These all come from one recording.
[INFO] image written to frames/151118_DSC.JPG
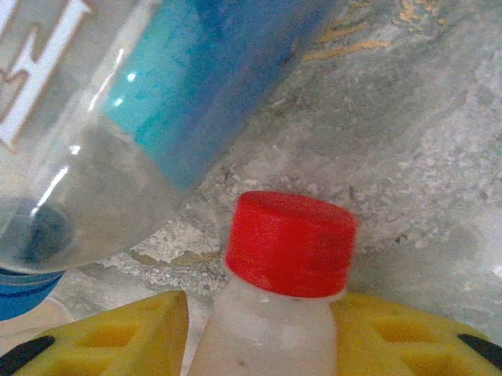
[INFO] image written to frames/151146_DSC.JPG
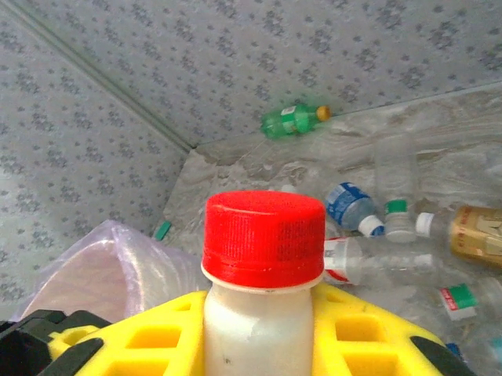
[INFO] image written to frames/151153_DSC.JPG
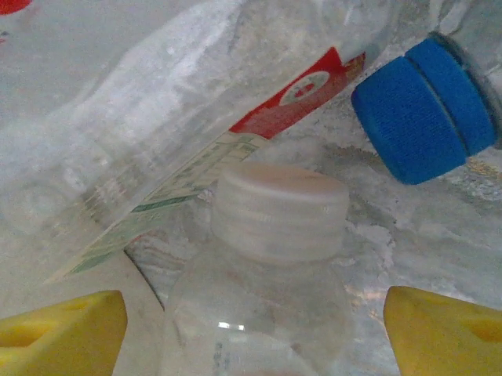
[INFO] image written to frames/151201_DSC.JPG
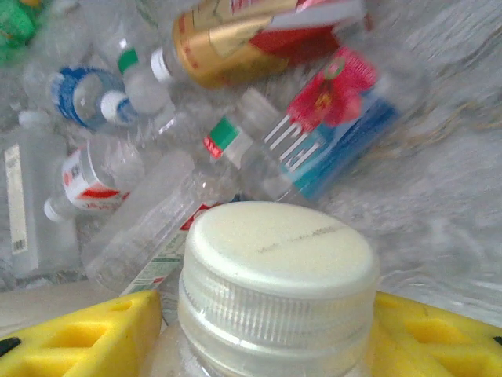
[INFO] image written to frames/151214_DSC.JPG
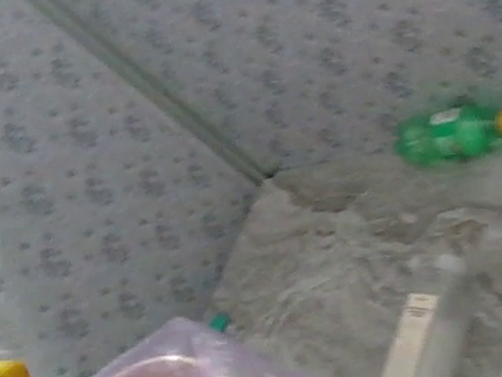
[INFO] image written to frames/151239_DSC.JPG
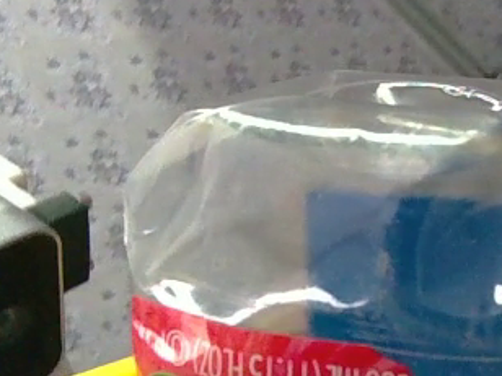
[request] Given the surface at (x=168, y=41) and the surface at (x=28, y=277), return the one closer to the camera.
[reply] surface at (x=28, y=277)
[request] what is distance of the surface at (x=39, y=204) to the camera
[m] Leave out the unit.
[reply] 0.148
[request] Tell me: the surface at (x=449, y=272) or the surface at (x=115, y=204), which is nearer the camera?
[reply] surface at (x=449, y=272)
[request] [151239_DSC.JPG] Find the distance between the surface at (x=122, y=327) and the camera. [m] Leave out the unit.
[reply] 0.759
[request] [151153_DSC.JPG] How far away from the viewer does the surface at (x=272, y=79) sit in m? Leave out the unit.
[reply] 0.063
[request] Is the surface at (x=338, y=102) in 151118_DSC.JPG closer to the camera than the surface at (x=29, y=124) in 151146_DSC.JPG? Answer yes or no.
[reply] Yes
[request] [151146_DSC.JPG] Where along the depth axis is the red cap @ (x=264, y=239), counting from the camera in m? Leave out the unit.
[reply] 0.065
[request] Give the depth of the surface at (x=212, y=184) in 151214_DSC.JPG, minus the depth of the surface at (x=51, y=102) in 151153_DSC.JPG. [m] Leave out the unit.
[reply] 0.927
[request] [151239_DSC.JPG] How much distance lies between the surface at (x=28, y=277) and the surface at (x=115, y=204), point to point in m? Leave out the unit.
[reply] 0.614
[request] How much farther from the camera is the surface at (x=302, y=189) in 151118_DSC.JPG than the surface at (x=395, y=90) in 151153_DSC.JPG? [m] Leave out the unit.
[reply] 0.022
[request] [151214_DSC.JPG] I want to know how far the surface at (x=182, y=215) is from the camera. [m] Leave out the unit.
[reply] 0.959
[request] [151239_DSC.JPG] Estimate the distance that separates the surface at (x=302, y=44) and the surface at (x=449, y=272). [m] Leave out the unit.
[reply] 0.787
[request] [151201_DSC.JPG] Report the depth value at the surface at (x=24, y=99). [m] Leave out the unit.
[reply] 0.472
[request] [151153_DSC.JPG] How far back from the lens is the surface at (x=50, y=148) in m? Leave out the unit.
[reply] 0.074
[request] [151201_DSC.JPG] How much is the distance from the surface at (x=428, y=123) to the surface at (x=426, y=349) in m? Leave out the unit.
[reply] 0.183
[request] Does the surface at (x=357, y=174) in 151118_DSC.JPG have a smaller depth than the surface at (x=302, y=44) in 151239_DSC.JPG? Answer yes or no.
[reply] Yes
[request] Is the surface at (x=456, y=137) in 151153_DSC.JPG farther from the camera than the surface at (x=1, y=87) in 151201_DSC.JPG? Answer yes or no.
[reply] No
